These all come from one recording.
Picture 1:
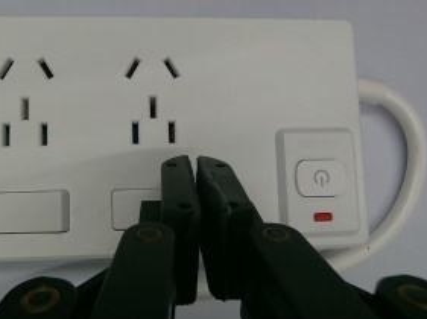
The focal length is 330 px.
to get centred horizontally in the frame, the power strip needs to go right.
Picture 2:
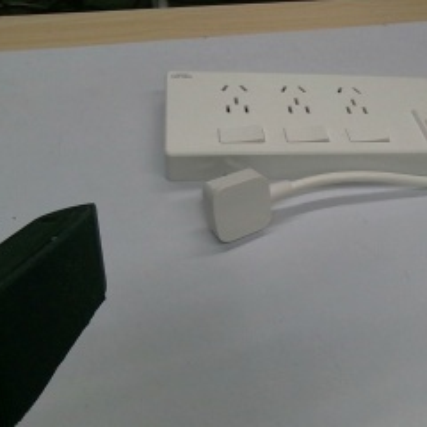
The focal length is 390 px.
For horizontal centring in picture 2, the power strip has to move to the left.
